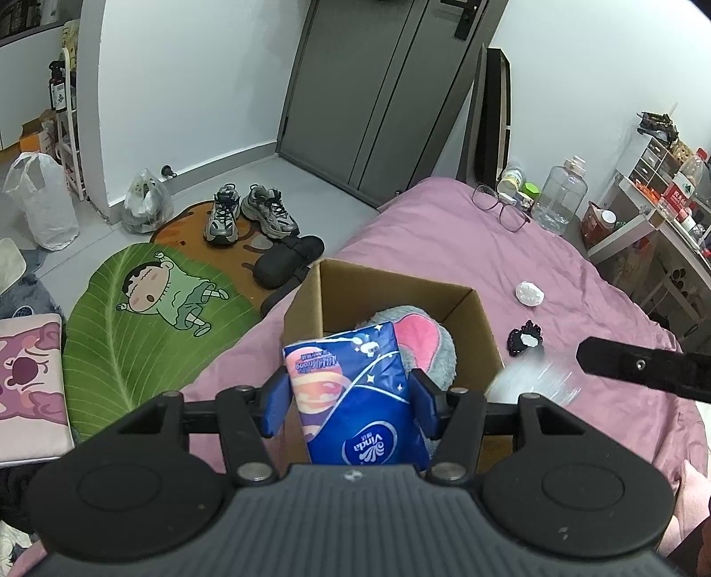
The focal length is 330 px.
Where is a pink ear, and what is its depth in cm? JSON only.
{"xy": [422, 341], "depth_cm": 25.7}
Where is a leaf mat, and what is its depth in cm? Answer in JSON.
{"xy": [146, 320], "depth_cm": 75.8}
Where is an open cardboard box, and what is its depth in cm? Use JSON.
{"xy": [390, 283], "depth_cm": 28.0}
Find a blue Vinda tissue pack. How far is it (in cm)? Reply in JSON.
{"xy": [355, 399], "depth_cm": 12.7}
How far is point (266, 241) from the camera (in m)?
1.098
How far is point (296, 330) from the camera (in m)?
0.254
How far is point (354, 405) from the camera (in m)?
0.126
